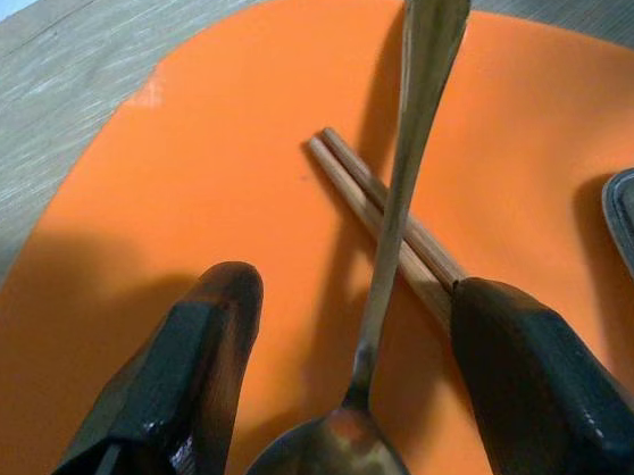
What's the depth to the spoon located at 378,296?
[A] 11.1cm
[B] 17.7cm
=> [A]
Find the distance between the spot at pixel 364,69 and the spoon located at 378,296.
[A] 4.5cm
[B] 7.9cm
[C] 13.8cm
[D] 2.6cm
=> [B]
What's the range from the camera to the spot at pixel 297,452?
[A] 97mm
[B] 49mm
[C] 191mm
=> [A]
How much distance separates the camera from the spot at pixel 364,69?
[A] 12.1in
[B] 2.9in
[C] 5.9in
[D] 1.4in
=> [C]
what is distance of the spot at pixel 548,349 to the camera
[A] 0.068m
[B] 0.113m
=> [A]
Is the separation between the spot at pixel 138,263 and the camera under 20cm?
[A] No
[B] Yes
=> [B]
